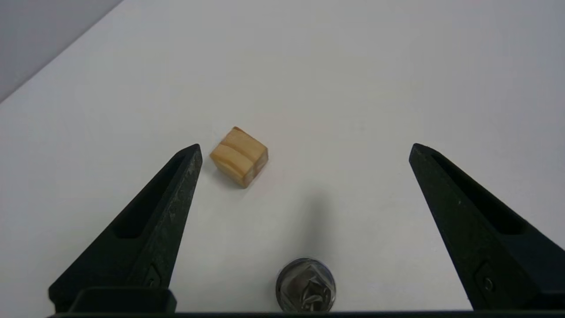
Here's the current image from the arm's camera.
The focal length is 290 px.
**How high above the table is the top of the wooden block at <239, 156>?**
2.6 cm

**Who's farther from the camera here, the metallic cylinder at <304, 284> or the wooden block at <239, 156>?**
The wooden block

